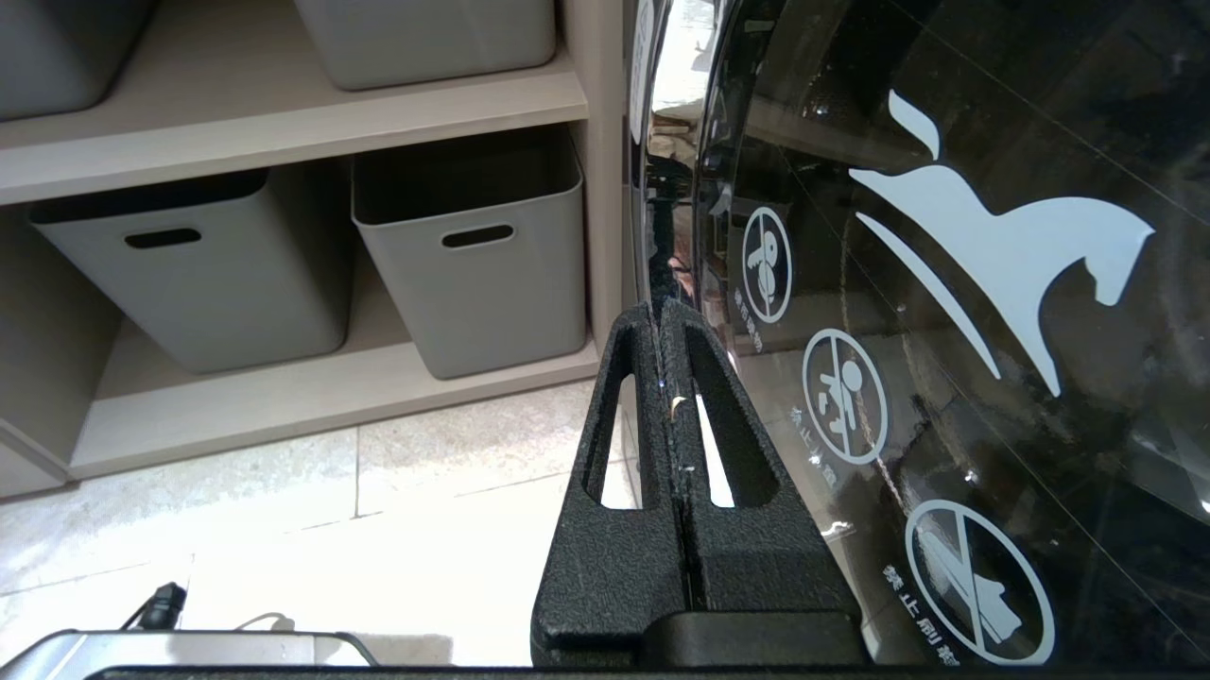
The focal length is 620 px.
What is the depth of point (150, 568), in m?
0.76
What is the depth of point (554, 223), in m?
0.70
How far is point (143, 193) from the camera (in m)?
0.72
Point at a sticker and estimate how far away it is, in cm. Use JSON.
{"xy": [842, 383], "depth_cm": 23.3}
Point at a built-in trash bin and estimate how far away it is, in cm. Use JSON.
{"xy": [468, 218], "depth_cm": 66.4}
